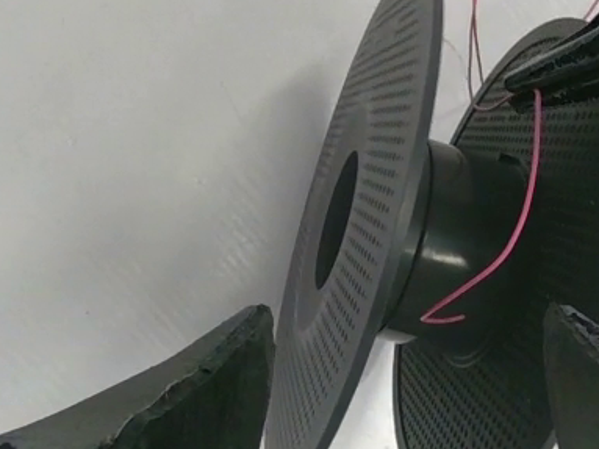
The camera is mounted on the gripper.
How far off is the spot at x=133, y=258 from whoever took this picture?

The spot at x=133, y=258 appears at a camera distance of 0.355 m.

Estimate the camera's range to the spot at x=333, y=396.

The distance between the lens and the spot at x=333, y=396 is 0.178 m.

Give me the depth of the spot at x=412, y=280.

The z-distance from the camera to the spot at x=412, y=280 is 0.226 m.

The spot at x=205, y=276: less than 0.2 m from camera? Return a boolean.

False

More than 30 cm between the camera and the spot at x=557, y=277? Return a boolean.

False

